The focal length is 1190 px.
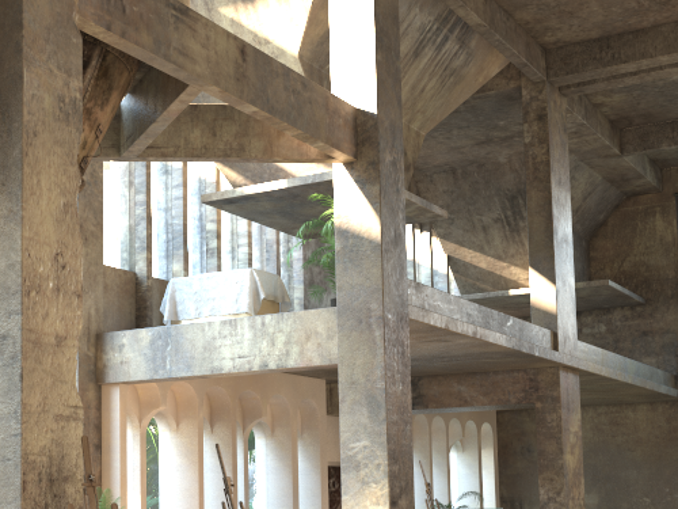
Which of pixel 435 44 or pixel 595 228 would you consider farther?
pixel 595 228

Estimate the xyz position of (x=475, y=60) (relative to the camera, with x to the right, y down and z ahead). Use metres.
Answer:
(2.23, -3.19, 20.67)

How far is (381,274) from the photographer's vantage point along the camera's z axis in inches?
556

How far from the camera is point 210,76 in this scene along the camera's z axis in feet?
38.5

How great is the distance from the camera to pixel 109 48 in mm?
11447

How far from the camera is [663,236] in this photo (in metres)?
29.4

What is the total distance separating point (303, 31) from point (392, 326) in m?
4.83

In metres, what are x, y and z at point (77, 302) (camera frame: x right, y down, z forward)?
(-1.80, 0.32, 8.11)

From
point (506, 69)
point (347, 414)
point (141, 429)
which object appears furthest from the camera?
point (506, 69)

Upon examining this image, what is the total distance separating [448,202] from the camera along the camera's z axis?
27.4 m

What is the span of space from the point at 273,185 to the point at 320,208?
139 centimetres

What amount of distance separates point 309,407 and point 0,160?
14053mm

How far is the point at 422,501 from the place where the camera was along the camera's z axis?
25490 millimetres

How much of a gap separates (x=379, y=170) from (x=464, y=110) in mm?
8861

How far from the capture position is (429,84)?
20.0m

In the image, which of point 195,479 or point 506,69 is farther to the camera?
point 506,69

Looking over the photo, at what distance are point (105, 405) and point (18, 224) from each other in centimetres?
895

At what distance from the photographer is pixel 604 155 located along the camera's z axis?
26253 mm

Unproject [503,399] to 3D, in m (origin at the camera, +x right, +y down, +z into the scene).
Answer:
(2.82, 2.51, 20.82)

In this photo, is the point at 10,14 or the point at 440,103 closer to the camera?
the point at 10,14

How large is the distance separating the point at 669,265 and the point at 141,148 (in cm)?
1850

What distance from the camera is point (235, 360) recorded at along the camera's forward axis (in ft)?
50.2

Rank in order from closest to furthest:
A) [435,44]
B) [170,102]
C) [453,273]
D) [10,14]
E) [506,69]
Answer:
[10,14] → [170,102] → [435,44] → [506,69] → [453,273]
